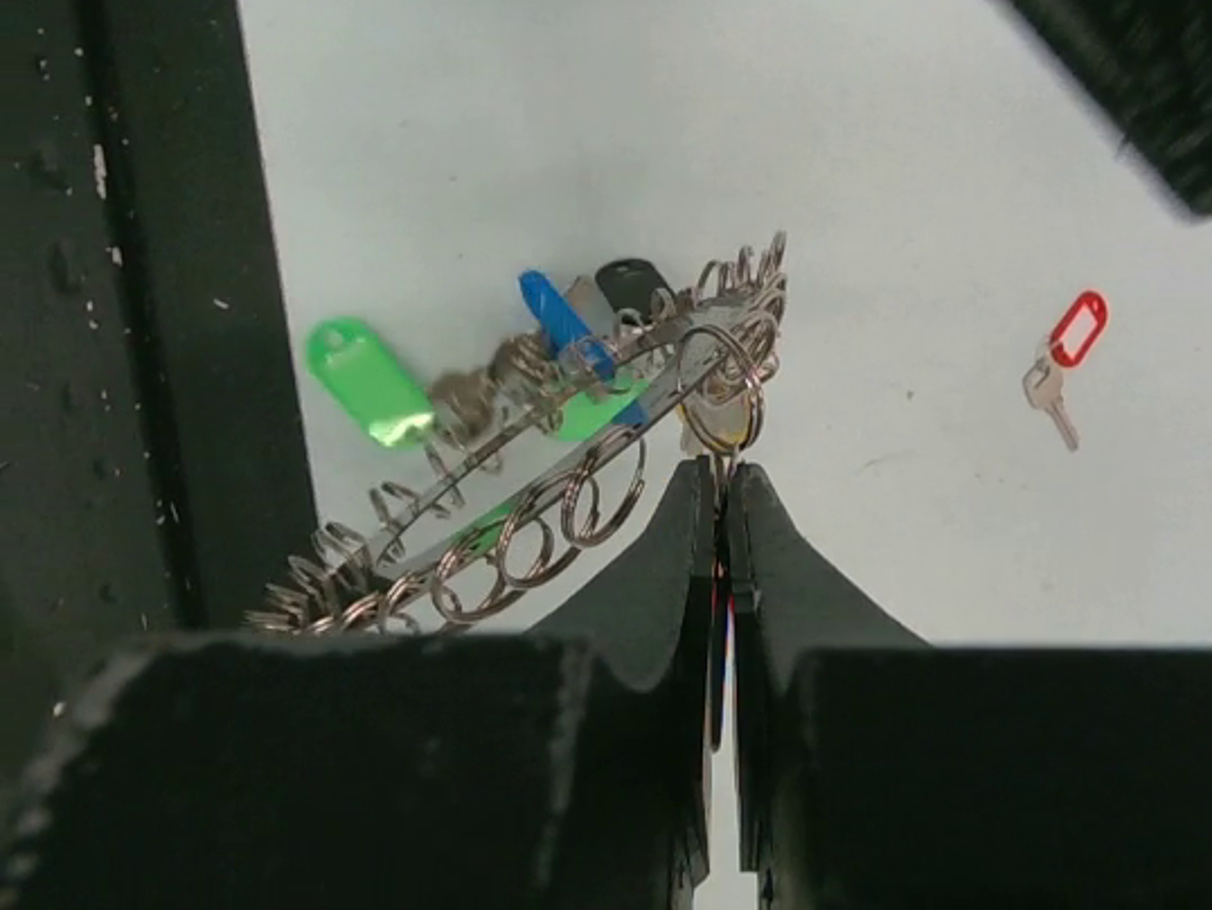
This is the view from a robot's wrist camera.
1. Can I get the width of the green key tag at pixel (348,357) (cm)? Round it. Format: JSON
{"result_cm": 2}
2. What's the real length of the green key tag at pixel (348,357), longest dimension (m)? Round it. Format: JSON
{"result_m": 0.05}
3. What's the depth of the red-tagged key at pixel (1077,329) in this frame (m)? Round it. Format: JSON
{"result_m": 0.45}
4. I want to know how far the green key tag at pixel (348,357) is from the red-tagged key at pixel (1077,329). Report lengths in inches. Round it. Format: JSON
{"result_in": 14}
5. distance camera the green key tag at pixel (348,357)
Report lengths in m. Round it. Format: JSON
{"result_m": 0.28}
